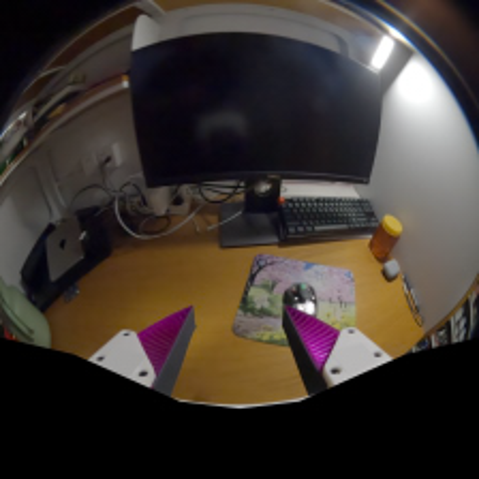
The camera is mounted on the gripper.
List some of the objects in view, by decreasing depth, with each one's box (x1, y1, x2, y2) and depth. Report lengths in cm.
- white power outlet: [169, 186, 192, 216]; 56.9 cm
- black keyboard: [280, 197, 378, 242]; 48.3 cm
- white power outlet: [96, 143, 124, 169]; 46.9 cm
- orange pill bottle: [370, 214, 402, 261]; 39.2 cm
- small white case: [383, 261, 400, 280]; 38.7 cm
- floral mouse pad: [233, 254, 355, 344]; 38.4 cm
- computer mouse: [282, 282, 316, 316]; 34.4 cm

